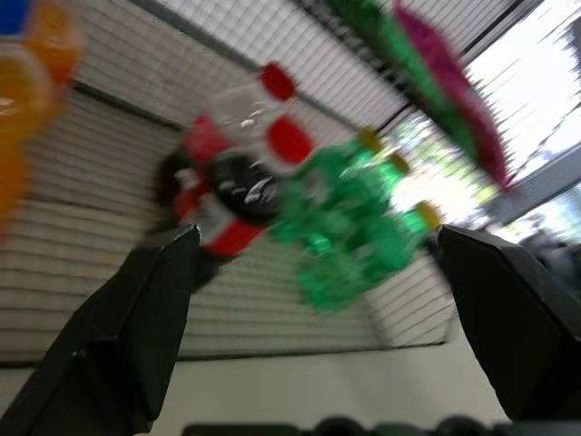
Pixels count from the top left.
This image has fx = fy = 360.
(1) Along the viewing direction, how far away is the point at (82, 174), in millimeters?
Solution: 300 millimeters
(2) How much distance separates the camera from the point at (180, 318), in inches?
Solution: 3.4 inches
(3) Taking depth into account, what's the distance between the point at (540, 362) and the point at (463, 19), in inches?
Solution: 29.3 inches
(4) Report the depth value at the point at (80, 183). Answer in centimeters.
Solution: 29.4 centimeters
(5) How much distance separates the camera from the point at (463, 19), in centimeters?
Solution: 64.0 centimeters
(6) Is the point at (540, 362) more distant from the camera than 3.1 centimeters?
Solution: yes
